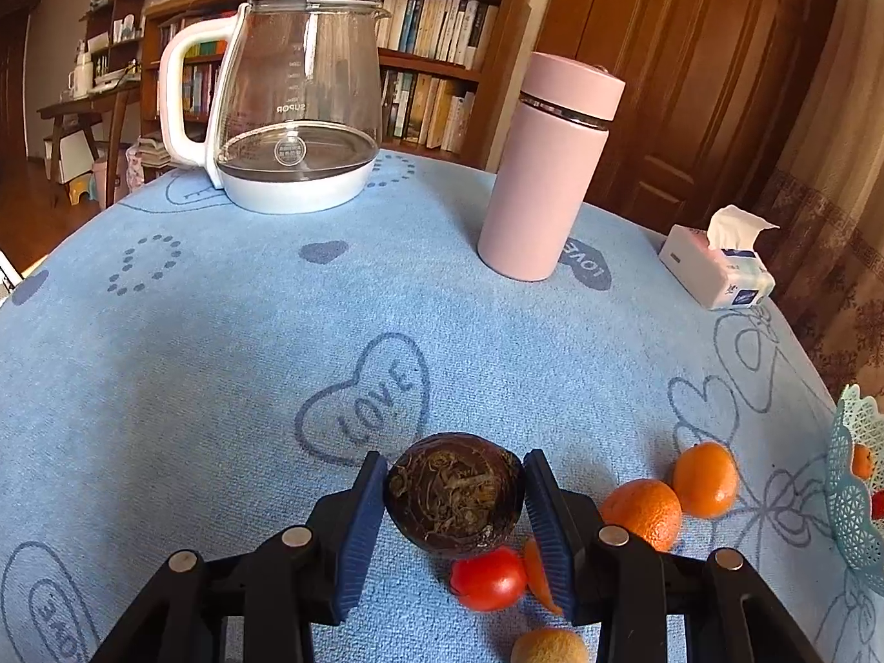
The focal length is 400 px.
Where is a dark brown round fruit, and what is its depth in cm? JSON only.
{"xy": [454, 501], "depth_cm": 10.1}
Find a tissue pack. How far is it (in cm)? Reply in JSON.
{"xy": [720, 263], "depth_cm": 31.7}
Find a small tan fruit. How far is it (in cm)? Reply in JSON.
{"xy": [550, 660], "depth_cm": 10.2}
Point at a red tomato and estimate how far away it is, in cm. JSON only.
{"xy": [488, 580], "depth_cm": 12.2}
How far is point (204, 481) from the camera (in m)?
0.135
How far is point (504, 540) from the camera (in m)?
0.108
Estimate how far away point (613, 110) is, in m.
0.202
